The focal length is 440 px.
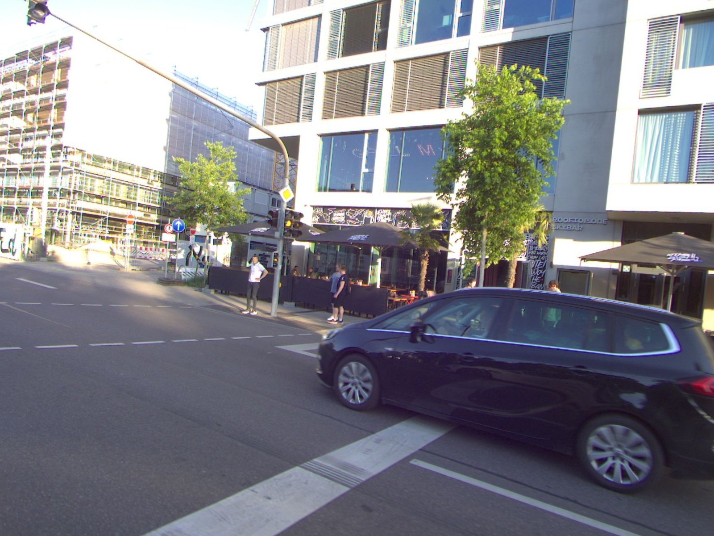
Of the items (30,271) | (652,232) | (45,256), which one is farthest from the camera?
(45,256)

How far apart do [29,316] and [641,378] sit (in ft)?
34.9

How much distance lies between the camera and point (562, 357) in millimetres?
4045

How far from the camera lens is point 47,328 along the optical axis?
806 cm

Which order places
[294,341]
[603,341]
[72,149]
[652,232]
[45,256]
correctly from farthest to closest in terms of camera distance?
[72,149] > [45,256] > [652,232] > [294,341] > [603,341]

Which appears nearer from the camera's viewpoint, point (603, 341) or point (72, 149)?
point (603, 341)

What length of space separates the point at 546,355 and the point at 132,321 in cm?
919

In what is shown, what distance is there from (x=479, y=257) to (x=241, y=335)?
602 centimetres

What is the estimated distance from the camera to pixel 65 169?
44934mm

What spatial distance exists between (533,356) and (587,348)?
1.57 ft

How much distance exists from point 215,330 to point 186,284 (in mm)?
12726

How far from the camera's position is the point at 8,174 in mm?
53671

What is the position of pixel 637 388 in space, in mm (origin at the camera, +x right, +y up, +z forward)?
(2387, -984, 3631)

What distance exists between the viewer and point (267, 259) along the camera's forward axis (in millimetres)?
36855

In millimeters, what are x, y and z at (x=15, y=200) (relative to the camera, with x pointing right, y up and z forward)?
(-38089, 7188, 51074)

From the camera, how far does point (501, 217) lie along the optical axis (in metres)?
9.88

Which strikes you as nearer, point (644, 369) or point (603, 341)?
point (644, 369)

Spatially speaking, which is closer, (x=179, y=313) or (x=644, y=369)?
(x=644, y=369)

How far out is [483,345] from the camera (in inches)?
173

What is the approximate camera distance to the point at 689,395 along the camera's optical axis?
347cm

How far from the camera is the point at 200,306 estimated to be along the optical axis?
50.2ft

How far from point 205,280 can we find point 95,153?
107 ft

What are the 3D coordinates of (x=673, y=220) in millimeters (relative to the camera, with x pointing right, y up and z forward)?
(10959, 1570, 14885)
